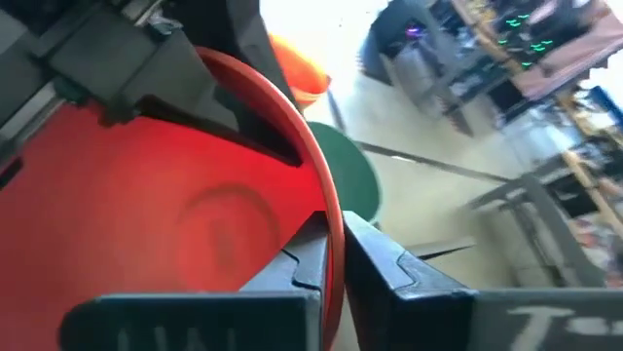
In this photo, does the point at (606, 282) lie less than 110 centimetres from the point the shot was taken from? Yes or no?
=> No
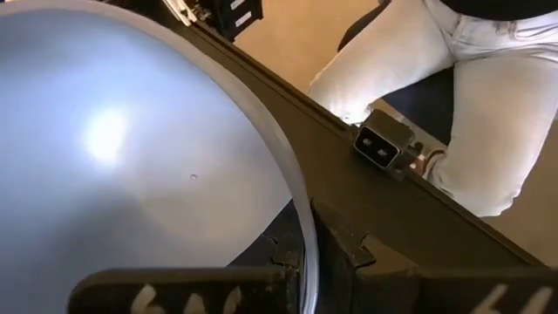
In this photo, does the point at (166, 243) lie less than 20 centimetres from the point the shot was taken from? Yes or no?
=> Yes
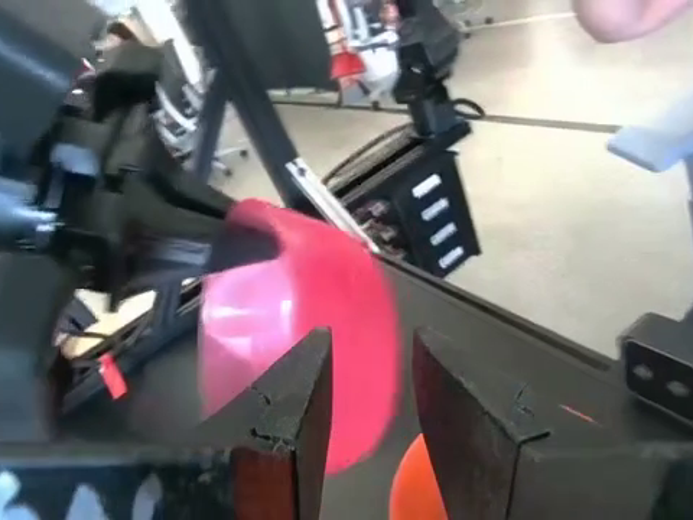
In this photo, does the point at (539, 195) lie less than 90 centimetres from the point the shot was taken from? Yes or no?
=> No
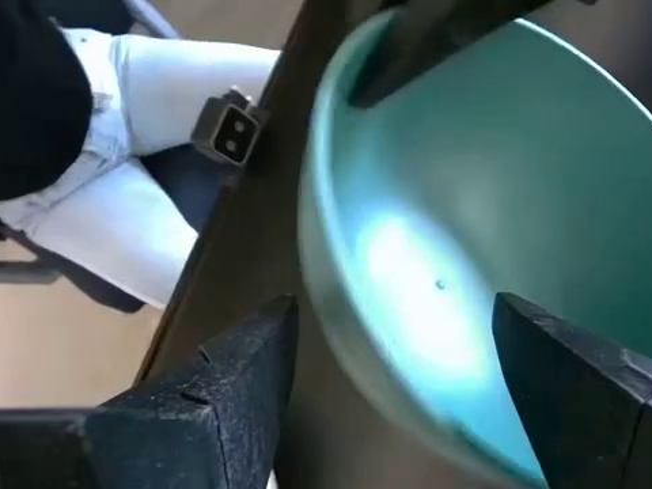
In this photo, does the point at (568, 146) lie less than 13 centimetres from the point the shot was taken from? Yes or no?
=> No
